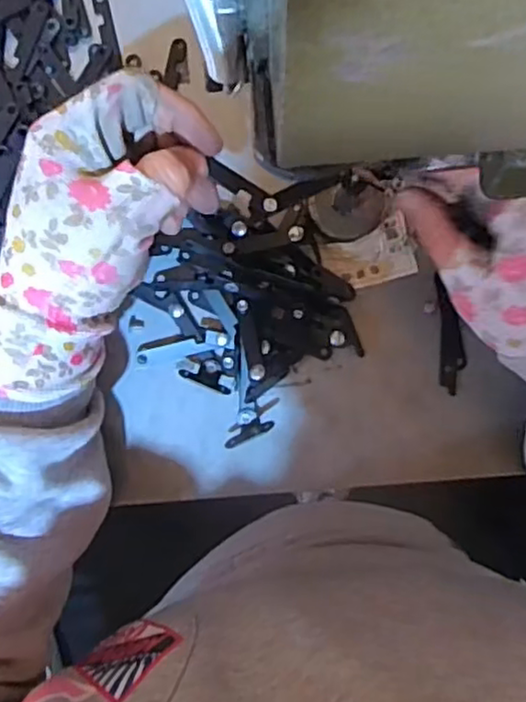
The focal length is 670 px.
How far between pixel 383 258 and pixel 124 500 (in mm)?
193

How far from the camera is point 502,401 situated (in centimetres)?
35.3

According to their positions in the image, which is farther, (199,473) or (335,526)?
(335,526)

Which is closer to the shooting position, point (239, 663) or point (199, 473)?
point (239, 663)

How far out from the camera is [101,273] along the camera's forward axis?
26.9cm

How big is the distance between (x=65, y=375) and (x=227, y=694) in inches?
6.10

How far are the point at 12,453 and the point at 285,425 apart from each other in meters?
0.142

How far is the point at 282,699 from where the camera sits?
0.292 metres

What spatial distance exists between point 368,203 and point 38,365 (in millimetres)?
184

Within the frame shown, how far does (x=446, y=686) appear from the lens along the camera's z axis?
26.8cm

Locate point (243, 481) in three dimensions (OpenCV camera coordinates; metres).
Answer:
(-0.010, 0.071, 0.367)

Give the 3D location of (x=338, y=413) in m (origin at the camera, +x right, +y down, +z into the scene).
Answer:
(0.041, 0.034, 0.365)

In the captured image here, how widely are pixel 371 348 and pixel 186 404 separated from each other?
0.344 feet

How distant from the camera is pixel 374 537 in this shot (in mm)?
458

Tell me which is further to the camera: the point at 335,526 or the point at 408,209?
the point at 335,526

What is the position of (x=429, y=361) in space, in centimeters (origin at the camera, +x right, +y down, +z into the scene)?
(9.0, 0.6, 36.2)

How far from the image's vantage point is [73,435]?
0.302m

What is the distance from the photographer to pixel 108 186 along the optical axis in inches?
10.24

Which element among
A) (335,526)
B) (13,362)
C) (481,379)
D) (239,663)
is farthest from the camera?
(335,526)

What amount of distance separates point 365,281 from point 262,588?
171 mm

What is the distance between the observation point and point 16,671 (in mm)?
331

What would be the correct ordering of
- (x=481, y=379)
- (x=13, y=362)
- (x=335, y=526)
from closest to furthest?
(x=13, y=362)
(x=481, y=379)
(x=335, y=526)

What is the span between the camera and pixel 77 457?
332 millimetres
